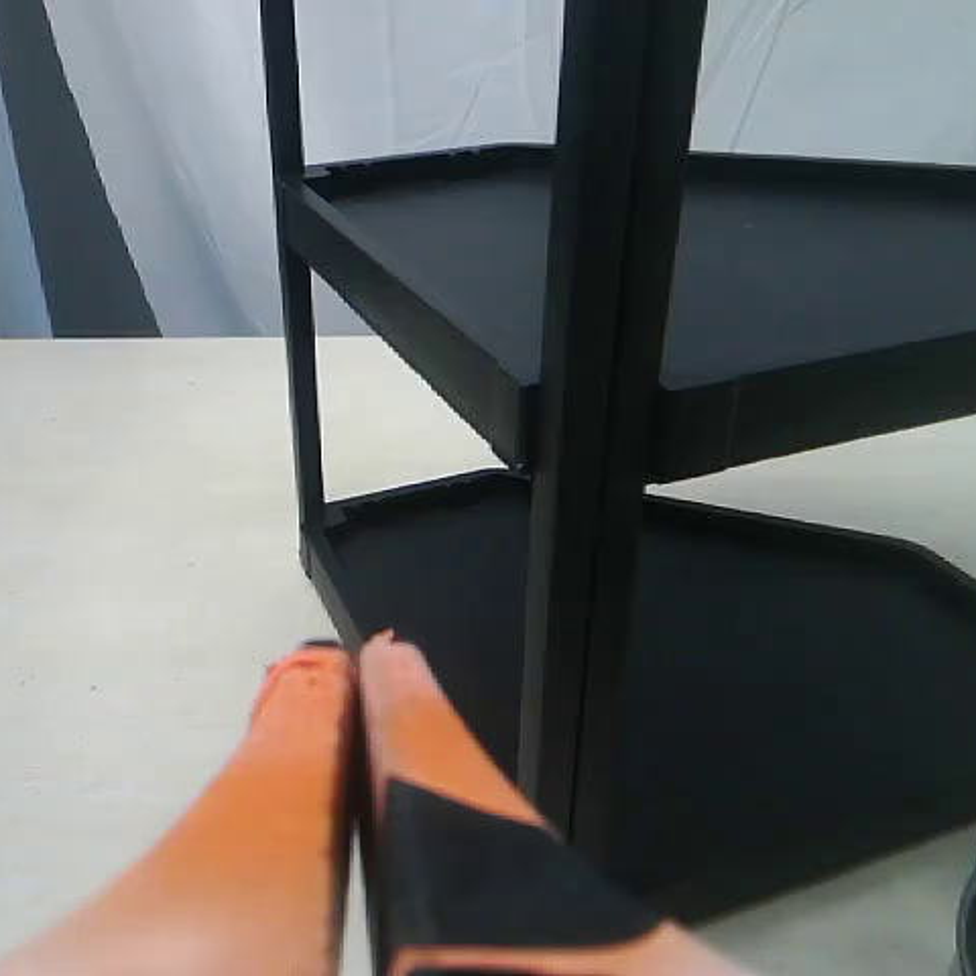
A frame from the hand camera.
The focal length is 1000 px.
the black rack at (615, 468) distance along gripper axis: 0.089 m
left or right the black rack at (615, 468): right
